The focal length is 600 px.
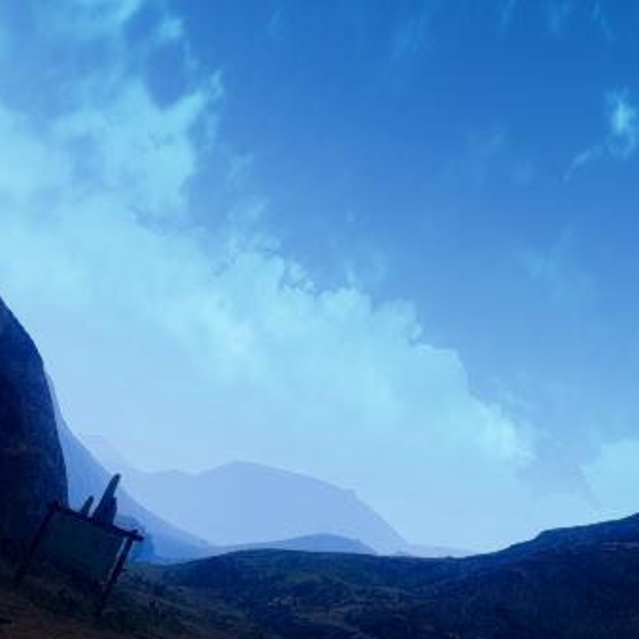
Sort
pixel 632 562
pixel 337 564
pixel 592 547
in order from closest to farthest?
pixel 632 562, pixel 592 547, pixel 337 564

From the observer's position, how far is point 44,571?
70.0 feet

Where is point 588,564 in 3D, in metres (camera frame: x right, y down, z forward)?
(14.08, 12.59, 33.12)

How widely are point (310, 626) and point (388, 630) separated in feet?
12.8

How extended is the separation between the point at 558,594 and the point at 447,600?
5898mm

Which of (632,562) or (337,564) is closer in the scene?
(632,562)

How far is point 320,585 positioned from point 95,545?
2837 cm

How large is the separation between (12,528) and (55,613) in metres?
8.23

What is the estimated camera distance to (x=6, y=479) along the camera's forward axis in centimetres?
2216

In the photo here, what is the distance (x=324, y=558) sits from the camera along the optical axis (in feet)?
180

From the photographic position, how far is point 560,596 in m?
32.0

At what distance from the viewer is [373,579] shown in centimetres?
5056

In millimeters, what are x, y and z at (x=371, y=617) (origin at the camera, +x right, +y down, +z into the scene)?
(2692, 15301, 33146)

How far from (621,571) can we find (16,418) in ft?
95.4

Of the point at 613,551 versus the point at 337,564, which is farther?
the point at 337,564

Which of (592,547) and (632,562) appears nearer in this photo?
(632,562)

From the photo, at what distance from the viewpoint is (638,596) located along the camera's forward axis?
1172 inches

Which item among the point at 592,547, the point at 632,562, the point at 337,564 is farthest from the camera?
the point at 337,564

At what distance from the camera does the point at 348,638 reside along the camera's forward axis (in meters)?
29.6

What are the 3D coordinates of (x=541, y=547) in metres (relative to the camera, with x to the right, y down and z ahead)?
(16.29, 16.42, 46.31)

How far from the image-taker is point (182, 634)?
2070cm

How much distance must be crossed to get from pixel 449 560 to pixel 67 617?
4480 centimetres

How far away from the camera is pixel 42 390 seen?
142ft
